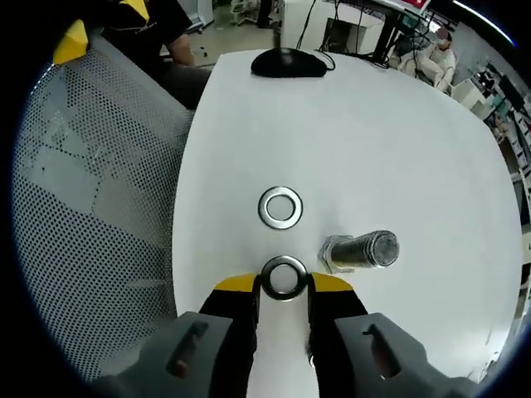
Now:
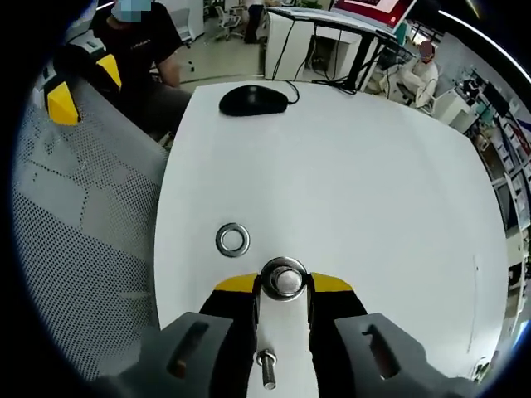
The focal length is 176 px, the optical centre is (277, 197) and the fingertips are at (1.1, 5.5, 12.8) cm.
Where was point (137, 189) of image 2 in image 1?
[154, 164]
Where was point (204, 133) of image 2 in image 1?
[235, 93]
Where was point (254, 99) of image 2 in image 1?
[290, 60]
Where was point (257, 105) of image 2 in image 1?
[293, 67]
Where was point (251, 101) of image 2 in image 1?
[287, 62]
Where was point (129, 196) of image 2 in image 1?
[146, 174]
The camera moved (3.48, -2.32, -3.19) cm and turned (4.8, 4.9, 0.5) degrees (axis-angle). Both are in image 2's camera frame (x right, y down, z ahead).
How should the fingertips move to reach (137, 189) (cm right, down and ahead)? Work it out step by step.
Match in image 1: (154, 164)
Lens distortion: too large to triangulate
Estimated depth: about 17.3 cm
Right of the camera: about -18.1 cm
Down from the camera: about -1.0 cm
From the fingertips = (right, down, depth) - fingertips = (-18.1, -1.0, 17.3) - (1.1, 5.5, 12.8) = (-19.2, -6.5, 4.5) cm
Between the fingers? no
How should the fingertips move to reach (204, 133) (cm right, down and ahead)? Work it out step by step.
Match in image 1: (235, 93)
Lens distortion: too large to triangulate
Estimated depth: about 23.5 cm
Right of the camera: about -11.0 cm
Down from the camera: about -9.5 cm
From the fingertips = (right, down, depth) - fingertips = (-11.0, -9.5, 23.5) - (1.1, 5.5, 12.8) = (-12.1, -15.0, 10.7) cm
Between the fingers? no
